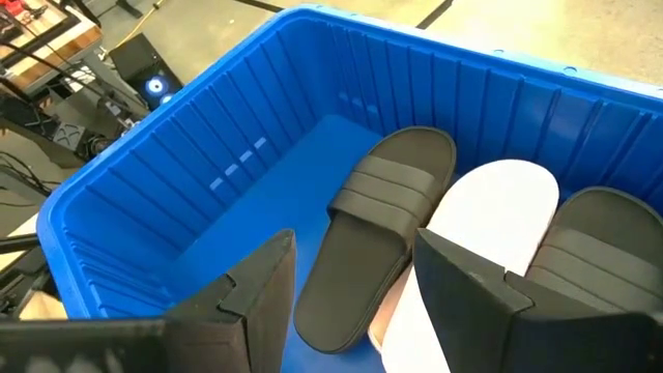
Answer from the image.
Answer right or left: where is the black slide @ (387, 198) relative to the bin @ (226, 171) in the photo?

right

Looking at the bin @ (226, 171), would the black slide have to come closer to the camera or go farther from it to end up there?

farther

